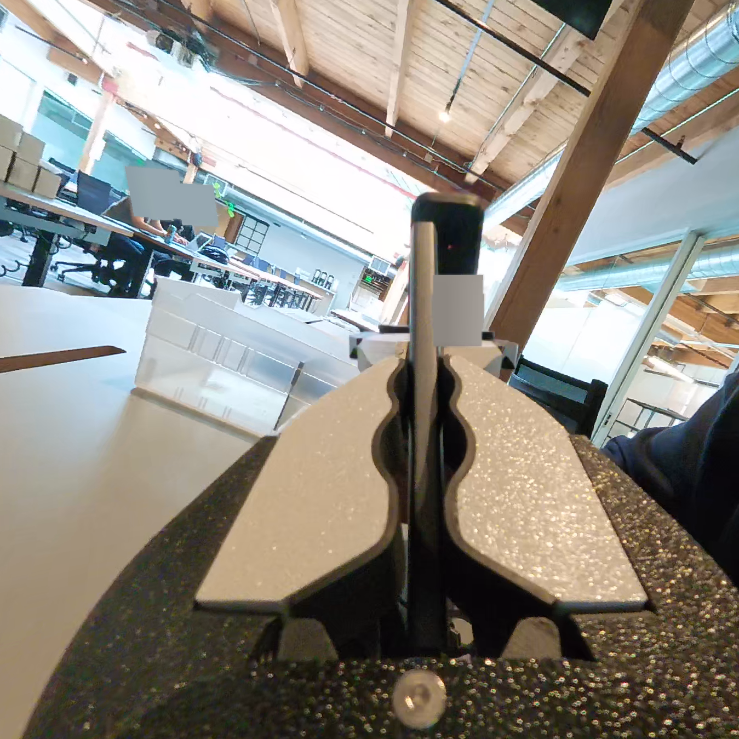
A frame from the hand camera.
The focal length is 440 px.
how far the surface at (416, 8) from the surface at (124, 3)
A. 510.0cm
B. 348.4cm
B.
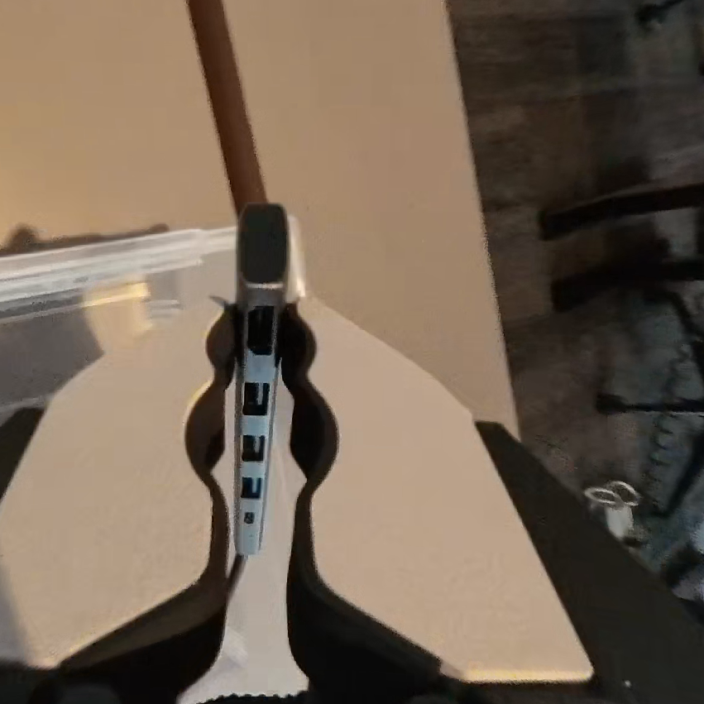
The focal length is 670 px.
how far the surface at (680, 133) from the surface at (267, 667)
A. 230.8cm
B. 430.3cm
A.
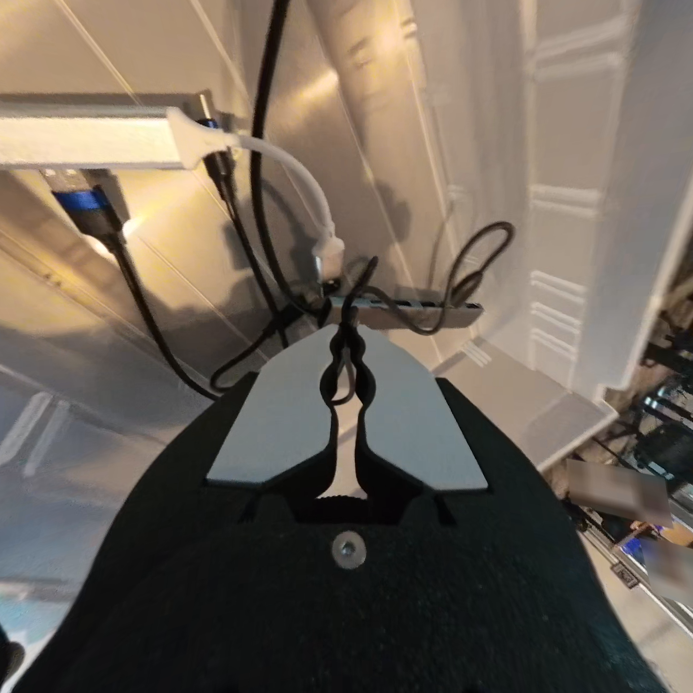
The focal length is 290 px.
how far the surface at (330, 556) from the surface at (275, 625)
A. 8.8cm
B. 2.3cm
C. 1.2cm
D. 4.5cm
C.
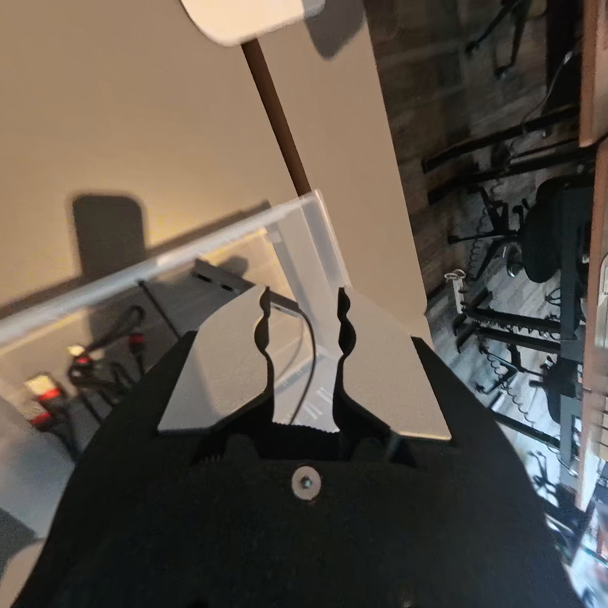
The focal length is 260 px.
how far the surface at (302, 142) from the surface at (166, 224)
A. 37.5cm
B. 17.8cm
B.
